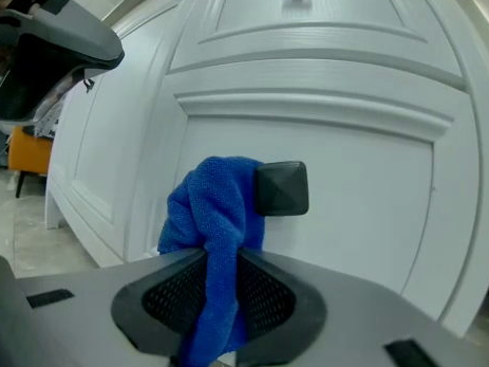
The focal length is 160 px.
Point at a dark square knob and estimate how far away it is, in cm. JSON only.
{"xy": [283, 188], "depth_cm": 8.3}
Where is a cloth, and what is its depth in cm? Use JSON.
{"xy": [215, 208], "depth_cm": 9.8}
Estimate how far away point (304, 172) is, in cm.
8.1
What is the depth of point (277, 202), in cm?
8.3
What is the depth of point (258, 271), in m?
0.07
